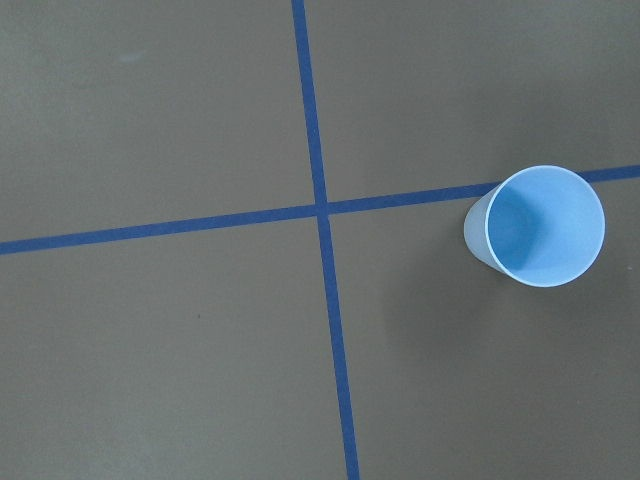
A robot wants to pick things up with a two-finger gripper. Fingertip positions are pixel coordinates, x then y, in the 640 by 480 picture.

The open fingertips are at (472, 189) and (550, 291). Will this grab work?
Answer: Yes

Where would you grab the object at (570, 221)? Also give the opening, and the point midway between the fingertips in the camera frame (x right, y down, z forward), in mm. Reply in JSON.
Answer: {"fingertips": [[527, 163], [534, 291]], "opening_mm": 90, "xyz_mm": [148, -10, 326]}

